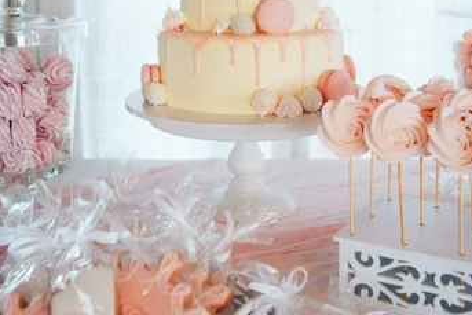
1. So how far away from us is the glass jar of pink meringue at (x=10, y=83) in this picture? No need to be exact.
104 centimeters.
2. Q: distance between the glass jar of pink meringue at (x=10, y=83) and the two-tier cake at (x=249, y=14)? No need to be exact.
27 centimeters.
